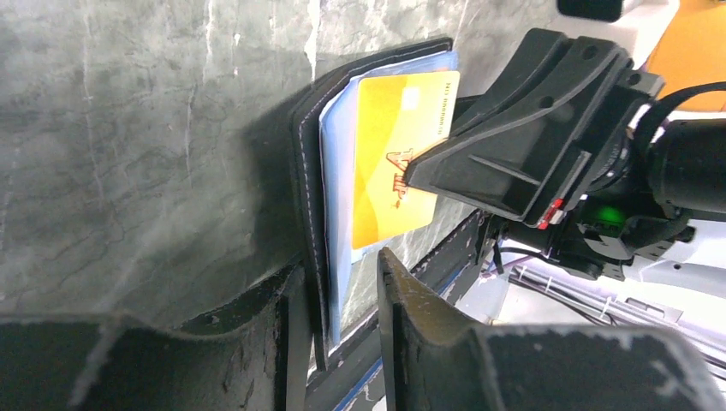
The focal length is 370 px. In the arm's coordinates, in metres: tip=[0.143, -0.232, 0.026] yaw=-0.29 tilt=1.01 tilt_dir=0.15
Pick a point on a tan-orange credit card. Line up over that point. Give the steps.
Tan-orange credit card: pixel (404, 102)
Going straight down, the gripper lands at: (304, 232)
Offset right in the image ≈ 0.050 m
Offset up in the image ≈ 0.049 m
Image right, in the arm's axes = (cos(yaw), sin(yaw)) = (cos(-0.29), sin(-0.29)) = (0.958, -0.286)
Image up, in the arm's axes = (-sin(yaw), cos(yaw)) = (0.286, 0.958)
Move = offset right × image right + offset up × image up = 0.050 × (0.958, -0.286) + 0.049 × (0.286, 0.958) = (0.062, 0.033) m
Target = tip + move = (0.143, -0.232) + (0.062, 0.033) = (0.205, -0.199) m
Length of the move = √(0.062² + 0.033²) = 0.070 m
Lined up before the move (within 0.02 m)? 0.070 ≥ 0.02, so no
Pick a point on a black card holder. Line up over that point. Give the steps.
Black card holder: pixel (329, 86)
Going straight down, the gripper lands at: (304, 232)
Offset right in the image ≈ 0.004 m
Offset up in the image ≈ 0.063 m
Image right, in the arm's axes = (cos(yaw), sin(yaw)) = (cos(-0.29), sin(-0.29)) = (0.958, -0.286)
Image up, in the arm's axes = (-sin(yaw), cos(yaw)) = (0.286, 0.958)
Move = offset right × image right + offset up × image up = 0.004 × (0.958, -0.286) + 0.063 × (0.286, 0.958) = (0.022, 0.059) m
Target = tip + move = (0.143, -0.232) + (0.022, 0.059) = (0.165, -0.173) m
Length of the move = √(0.022² + 0.059²) = 0.063 m
Lined up before the move (within 0.02 m)? 0.063 ≥ 0.02, so no
